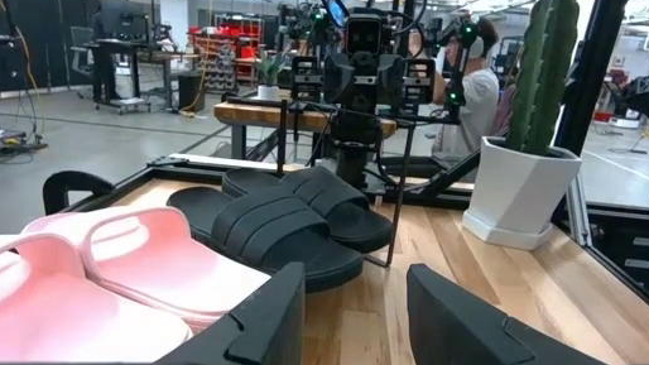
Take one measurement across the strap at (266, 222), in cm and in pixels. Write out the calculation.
Physical size ≈ 9.3 cm
Edges: (219, 243), (307, 206)
Apparent size = sqrt((307 - 219)^2 + (243 - 206)^2) = 95 px
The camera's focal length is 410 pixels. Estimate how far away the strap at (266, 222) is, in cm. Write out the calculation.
Depth = focal length * physical size / apparent size = 410 * 9.3 / 95 = 40.1 cm
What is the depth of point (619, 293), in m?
0.510
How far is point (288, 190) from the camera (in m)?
0.451
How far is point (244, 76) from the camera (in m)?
5.713
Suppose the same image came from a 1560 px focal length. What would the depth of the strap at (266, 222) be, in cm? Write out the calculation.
Depth = focal length * physical size / apparent size = 1560 * 9.3 / 95 = 152.7 cm
